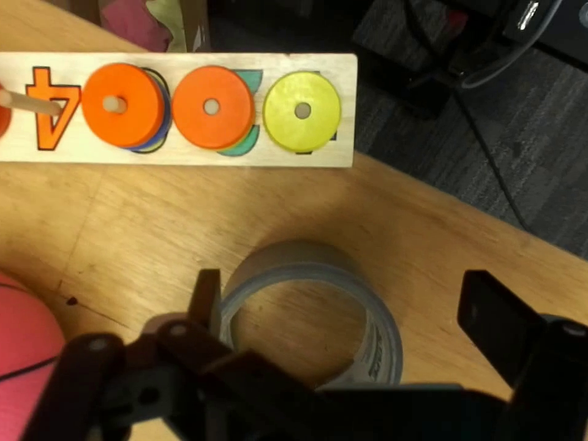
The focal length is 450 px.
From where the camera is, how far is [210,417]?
3.75 inches

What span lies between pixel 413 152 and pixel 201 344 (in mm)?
1089

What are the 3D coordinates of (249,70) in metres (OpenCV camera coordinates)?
(-0.022, -0.073, 0.217)

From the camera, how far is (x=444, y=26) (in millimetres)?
1087

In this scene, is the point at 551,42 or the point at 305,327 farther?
the point at 551,42

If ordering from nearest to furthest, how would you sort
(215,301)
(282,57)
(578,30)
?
1. (215,301)
2. (282,57)
3. (578,30)

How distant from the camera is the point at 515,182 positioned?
1.15 metres

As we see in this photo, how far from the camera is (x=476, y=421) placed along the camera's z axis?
0.296 feet

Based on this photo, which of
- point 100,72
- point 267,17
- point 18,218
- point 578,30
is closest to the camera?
point 100,72

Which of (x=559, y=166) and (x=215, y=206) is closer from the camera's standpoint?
(x=215, y=206)

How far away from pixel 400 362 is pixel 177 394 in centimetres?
12.3

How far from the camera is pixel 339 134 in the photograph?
22.2cm

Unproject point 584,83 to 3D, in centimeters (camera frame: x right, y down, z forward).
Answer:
(67.4, -32.0, 111.4)

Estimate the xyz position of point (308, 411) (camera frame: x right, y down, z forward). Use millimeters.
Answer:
(2, 34, 80)

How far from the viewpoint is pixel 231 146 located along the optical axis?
8.18 inches

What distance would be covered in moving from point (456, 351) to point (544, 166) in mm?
1046

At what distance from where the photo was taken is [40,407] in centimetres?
8.3

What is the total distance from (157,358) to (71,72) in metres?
0.17

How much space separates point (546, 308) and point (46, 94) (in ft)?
0.93

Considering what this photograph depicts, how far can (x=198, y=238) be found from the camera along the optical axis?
24.2 cm

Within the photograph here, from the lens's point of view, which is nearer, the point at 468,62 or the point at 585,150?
the point at 468,62

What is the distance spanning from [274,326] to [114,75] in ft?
0.50

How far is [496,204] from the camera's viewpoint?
1161 mm
